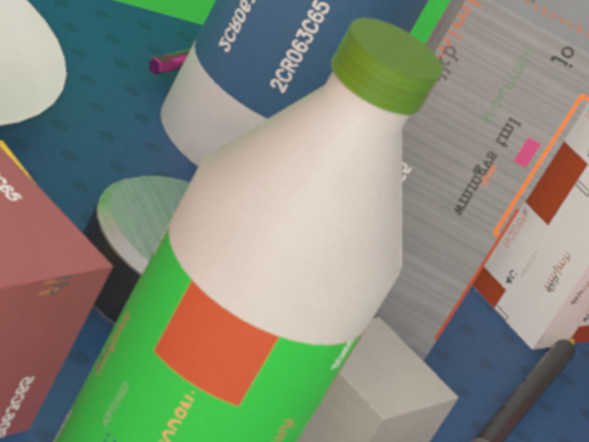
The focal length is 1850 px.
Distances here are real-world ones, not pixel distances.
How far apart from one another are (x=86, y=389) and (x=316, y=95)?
0.127 m

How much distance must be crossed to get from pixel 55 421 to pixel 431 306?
7.38 inches

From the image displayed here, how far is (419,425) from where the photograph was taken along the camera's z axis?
0.712 meters

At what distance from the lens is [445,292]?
0.782m

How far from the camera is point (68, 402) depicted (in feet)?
2.250

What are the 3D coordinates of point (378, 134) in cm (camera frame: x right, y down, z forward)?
(2.4, -2.5, 53.7)

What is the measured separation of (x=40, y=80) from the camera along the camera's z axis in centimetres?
83.4

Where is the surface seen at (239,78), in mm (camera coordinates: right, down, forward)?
(-25, -65, 850)

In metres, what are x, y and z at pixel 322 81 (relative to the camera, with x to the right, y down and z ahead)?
(0.013, -0.063, 0.843)

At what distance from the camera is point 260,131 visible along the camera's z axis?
1.807 feet

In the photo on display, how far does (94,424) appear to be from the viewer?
585mm

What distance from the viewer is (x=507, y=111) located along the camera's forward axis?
0.741 m

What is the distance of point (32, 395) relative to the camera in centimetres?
64.7

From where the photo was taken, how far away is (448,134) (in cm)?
75.1
